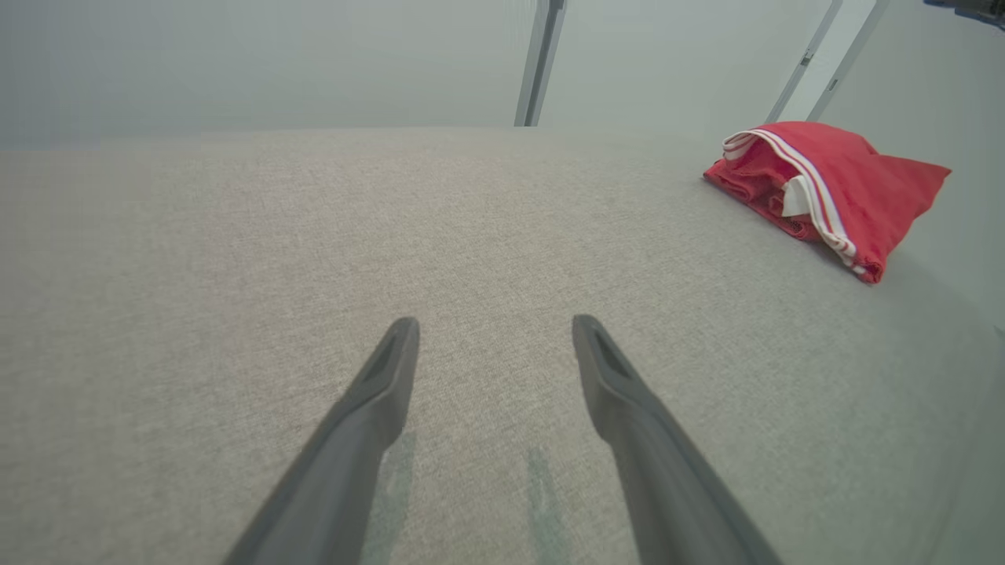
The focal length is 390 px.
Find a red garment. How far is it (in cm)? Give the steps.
Pixel: (825, 189)
Endpoints: (752, 128), (909, 227)
Size in pixels = sqrt((909 - 752)^2 + (227 - 128)^2) = 186 px
Physical size: about 15.4 cm
Depth = focal length * physical size / size in pixels = 390 * 15.4 / 186 = 32.3 cm
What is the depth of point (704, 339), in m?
0.206
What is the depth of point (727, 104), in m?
1.080
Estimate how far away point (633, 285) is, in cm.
22.4
